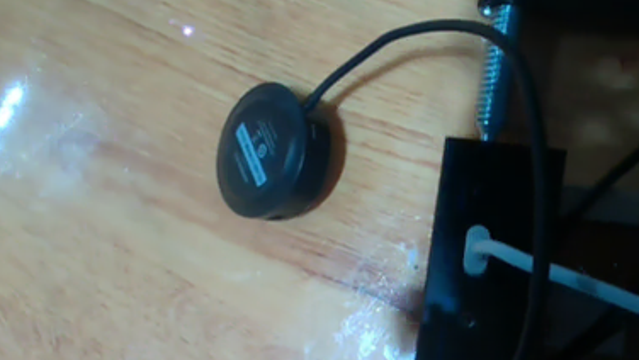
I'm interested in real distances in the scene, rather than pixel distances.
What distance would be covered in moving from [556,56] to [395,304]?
134 mm

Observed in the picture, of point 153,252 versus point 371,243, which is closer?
point 371,243

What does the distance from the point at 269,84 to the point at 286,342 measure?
0.386 ft

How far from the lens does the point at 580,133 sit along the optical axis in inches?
13.24

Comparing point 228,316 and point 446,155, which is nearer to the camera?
point 446,155

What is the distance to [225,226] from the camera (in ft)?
1.205

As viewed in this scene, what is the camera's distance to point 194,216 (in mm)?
371

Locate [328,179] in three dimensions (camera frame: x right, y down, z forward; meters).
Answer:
(0.004, 0.000, 0.359)

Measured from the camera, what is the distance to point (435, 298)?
26.0 cm

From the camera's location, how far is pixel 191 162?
0.375m

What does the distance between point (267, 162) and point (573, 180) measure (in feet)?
0.442

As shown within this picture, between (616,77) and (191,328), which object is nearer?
(616,77)

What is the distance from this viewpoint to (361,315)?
34.7cm

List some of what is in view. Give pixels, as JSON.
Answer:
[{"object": "docking station", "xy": [490, 264]}]

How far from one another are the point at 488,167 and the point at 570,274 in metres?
0.074

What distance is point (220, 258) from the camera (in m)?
0.366

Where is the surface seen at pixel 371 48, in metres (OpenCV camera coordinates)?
(0.024, -0.061, 0.362)

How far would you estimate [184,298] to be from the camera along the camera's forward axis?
367 millimetres
